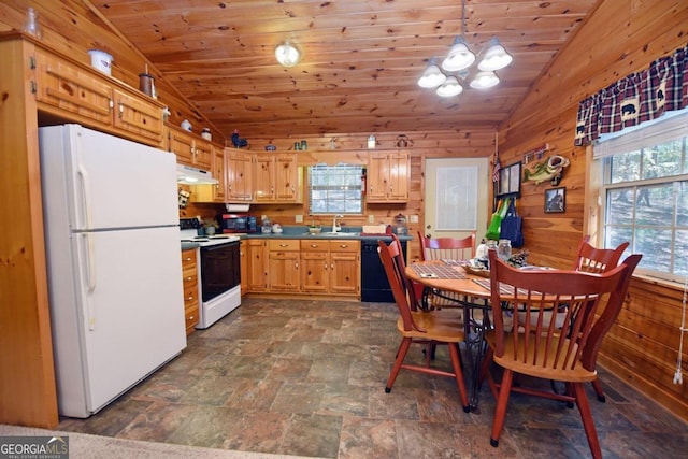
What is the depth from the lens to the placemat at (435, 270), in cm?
198.0
